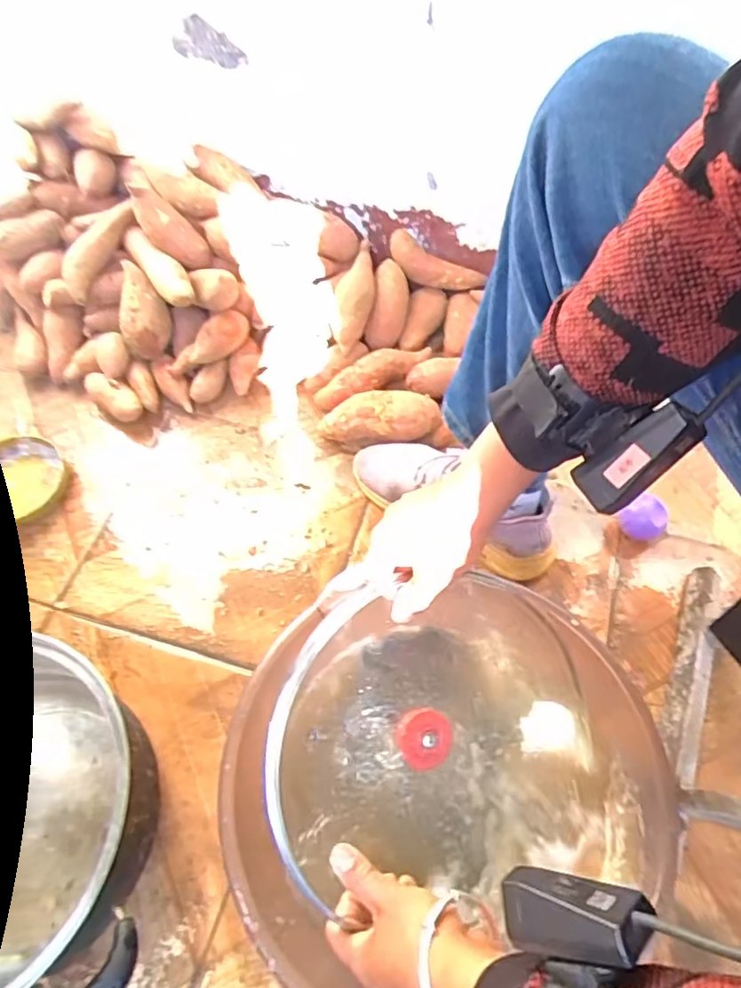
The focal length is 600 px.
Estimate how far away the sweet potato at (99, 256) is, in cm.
81.2
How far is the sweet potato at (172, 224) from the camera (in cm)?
79.8
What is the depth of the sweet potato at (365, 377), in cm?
82.1
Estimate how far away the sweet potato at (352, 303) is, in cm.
81.7
